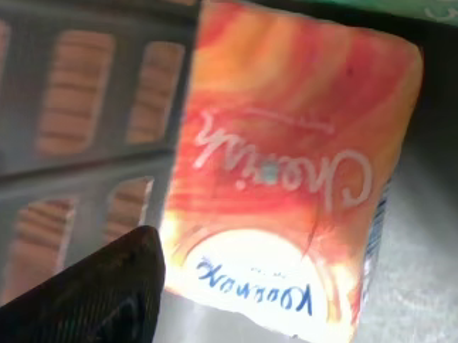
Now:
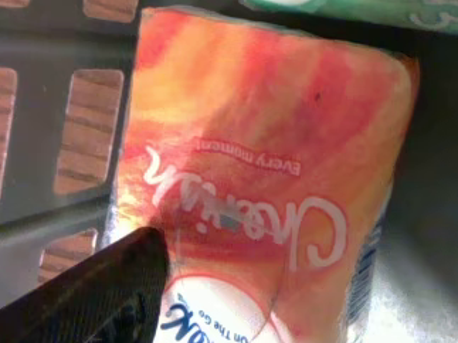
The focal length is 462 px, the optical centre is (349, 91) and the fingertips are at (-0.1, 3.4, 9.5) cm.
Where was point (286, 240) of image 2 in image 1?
[321, 187]
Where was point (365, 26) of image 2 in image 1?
[387, 17]
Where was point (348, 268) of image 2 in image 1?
[372, 207]
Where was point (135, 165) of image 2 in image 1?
[190, 128]
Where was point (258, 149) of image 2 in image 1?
[299, 114]
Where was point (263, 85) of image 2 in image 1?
[305, 62]
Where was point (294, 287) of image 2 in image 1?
[329, 224]
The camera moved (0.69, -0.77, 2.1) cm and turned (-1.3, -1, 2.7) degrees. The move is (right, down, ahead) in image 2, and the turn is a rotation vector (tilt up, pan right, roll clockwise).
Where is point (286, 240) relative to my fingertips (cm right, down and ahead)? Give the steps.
Same point in image 1: (321, 187)
Lens distortion: small
With the camera's turn undone = (321, 187) rotated by (1.3, 1, -2.7) degrees = (333, 177)
Parallax in y = 177 - 240 = -63 px
Pixels from centre = 177 - 91 = 86 px
Depth = (focal length * move down - pixels from centre * move ahead) / parallax = (462 * (-0.77) - 86 * 2.1) / (-63) = (-355.74 - 180.6) / (-63) = -536.34 / (-63) = 8.5 cm
Right of the camera = (x - centre x) * depth / focal length = (286 - 349) * 8.5 / 462 = -1.2 cm
Down from the camera = (y - centre y) * depth / focal length = (240 - 91) * 8.5 / 462 = 2.7 cm
Offset = (right, down, depth) - fingertips = (-1.2, 2.7, 8.5) - (-0.1, 3.4, 9.5) = (-1.1, -0.7, -1.0) cm
Between the fingers? yes
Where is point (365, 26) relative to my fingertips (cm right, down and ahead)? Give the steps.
Same point in image 1: (387, 17)
Lens distortion: small
With the camera's turn undone = (387, 17) rotated by (1.3, 1, -2.7) degrees = (391, 4)
Parallax in x = 391 - 365 = 26 px
Pixels from centre = 391 - 349 = 42 px
Depth = (focal length * move right - pixels from centre * move ahead) / parallax = (462 * 0.69 - 42 * 2.1) / 26 = (318.78 - 88.2) / 26 = 230.58 / 26 = 8.9 cm
Right of the camera = (x - centre x) * depth / focal length = (365 - 349) * 8.9 / 462 = 0.3 cm
Down from the camera = (y - centre y) * depth / focal length = (26 - 91) * 8.9 / 462 = -1.3 cm
Offset = (right, down, depth) - fingertips = (0.3, -1.3, 8.9) - (-0.1, 3.4, 9.5) = (0.4, -4.7, -0.6) cm
Between the fingers? no
